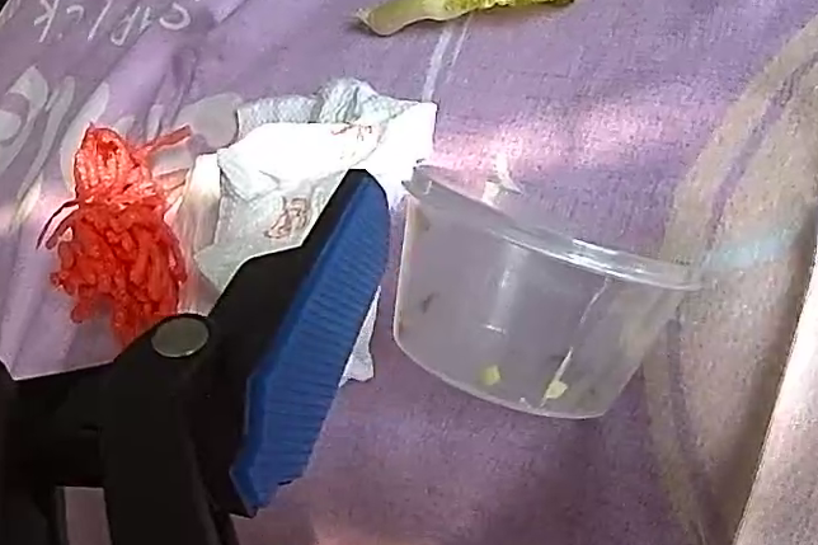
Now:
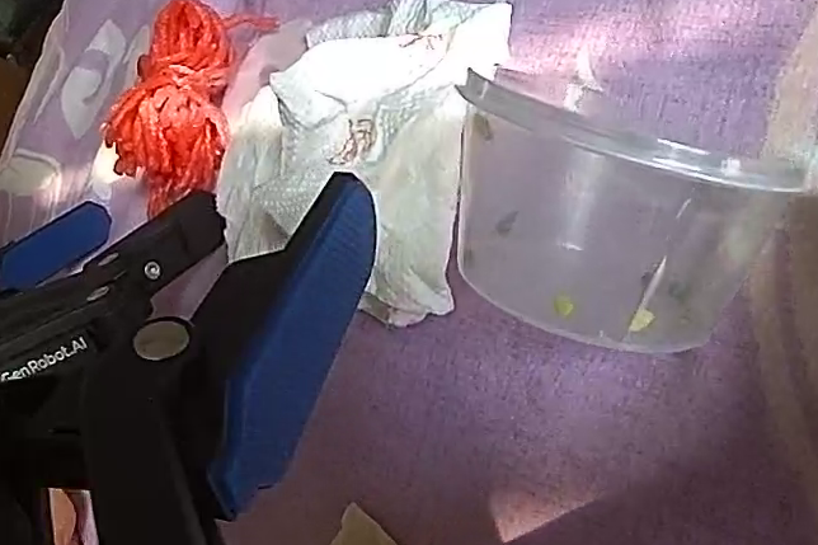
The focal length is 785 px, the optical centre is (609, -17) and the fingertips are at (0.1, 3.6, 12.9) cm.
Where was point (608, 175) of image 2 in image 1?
[526, 265]
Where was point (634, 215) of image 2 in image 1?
[546, 302]
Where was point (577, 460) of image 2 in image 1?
[486, 515]
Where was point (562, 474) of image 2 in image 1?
[472, 527]
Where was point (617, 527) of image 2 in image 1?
out of view
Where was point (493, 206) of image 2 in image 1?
[420, 286]
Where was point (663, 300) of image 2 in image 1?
[574, 375]
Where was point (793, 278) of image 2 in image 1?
[684, 363]
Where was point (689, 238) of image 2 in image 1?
[596, 324]
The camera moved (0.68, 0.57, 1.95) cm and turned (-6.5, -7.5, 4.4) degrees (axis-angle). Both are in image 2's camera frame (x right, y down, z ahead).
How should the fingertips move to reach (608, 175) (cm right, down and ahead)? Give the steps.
Match in image 1: (526, 265)
Lens distortion: too large to triangulate
Estimated depth ≈ 11.2 cm
Right of the camera = (x − centre x) × depth ÷ focal length = (608 − 609) × 11.2 ÷ 785 = 0.0 cm
Down from the camera = (y − centre y) × depth ÷ focal length = (175 − (-17)) × 11.2 ÷ 785 = 2.7 cm
From the fingertips = (right, down, depth) − fingertips = (0.0, 2.7, 11.2) − (0.1, 3.6, 12.9) = (-0.1, -0.9, -1.7) cm
Between the fingers? maybe
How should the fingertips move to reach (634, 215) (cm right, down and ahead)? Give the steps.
Match in image 1: (546, 302)
Lens distortion: too large to triangulate
Estimated depth ≈ 11.3 cm
Right of the camera ≈ 0.4 cm
Down from the camera ≈ 3.5 cm
From the fingertips = (right, down, depth) − fingertips = (0.4, 3.5, 11.3) − (0.1, 3.6, 12.9) = (0.3, -0.1, -1.6) cm
Between the fingers? yes
